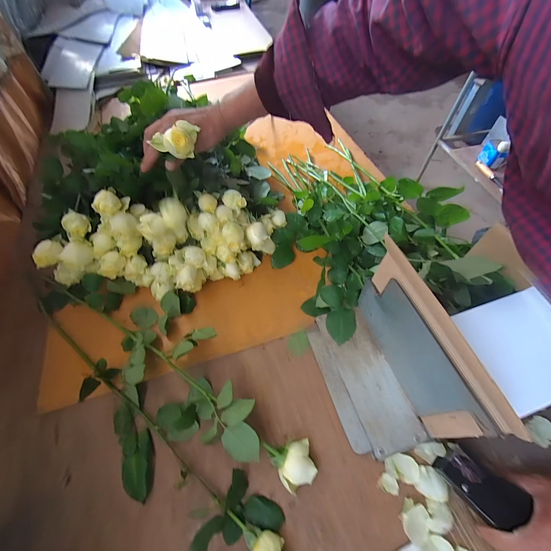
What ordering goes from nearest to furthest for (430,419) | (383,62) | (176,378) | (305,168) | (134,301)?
(383,62), (430,419), (176,378), (134,301), (305,168)

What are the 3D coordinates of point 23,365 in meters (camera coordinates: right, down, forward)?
(-0.464, 0.166, 0.487)

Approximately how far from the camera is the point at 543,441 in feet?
1.229

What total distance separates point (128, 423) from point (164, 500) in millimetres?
117

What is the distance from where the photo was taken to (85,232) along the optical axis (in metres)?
0.450

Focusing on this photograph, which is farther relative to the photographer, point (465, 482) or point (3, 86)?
point (3, 86)

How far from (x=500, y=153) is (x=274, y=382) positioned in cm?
149.1

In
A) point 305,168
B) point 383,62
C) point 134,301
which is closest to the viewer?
point 383,62

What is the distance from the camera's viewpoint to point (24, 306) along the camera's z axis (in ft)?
1.779

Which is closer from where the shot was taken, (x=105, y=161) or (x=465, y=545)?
(x=465, y=545)

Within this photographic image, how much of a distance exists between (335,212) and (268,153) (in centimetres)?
31.9

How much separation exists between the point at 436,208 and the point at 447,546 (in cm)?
47.8

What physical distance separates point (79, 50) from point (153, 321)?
3.842ft

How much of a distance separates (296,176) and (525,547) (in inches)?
28.34

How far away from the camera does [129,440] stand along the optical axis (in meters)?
0.390

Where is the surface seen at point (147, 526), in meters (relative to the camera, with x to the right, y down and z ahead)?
(-0.170, 0.333, 0.351)

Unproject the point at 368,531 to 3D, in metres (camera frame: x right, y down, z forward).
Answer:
(0.118, 0.322, 0.333)

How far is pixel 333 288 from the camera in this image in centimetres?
46.5

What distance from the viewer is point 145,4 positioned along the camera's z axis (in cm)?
126.8

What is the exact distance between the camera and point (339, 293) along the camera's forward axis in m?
0.468

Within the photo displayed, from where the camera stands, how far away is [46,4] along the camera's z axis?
1085 mm

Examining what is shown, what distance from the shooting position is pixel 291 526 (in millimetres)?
344
